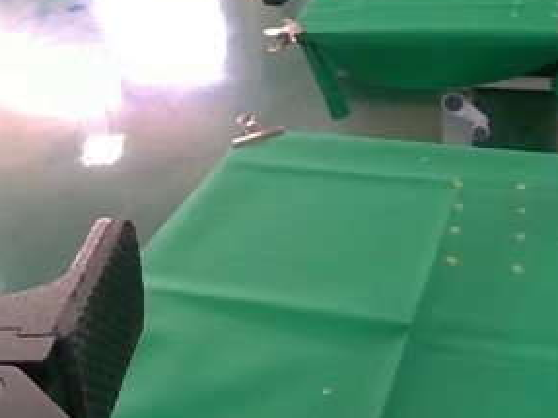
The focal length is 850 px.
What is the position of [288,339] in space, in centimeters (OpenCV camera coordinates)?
(1.2, 13.8, 90.5)

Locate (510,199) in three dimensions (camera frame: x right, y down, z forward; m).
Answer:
(0.310, -0.013, 1.108)

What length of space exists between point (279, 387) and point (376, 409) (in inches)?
3.93

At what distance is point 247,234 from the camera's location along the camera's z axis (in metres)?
1.069

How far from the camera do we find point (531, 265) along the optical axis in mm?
990

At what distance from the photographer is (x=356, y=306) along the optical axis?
946mm

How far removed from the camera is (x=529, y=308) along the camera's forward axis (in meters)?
0.928

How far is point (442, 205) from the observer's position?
1104mm

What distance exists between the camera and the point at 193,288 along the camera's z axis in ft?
3.214

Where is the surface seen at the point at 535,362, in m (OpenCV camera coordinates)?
(0.265, 0.159, 0.854)

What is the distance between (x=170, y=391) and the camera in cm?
85.2

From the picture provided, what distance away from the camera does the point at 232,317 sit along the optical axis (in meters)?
0.936

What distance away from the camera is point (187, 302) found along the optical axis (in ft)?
3.161
